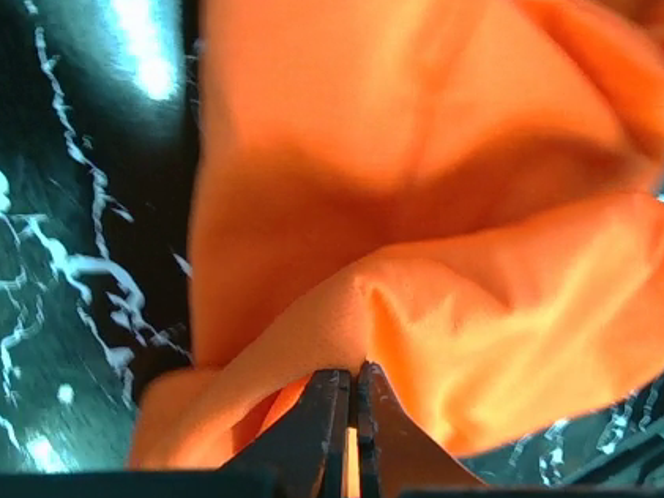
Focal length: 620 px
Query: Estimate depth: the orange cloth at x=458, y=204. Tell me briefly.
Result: Approximately 21.3cm.
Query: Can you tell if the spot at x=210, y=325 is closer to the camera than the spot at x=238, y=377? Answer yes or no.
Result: No.
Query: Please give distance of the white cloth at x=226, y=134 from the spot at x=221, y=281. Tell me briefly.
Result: I don't see any white cloth in this image.
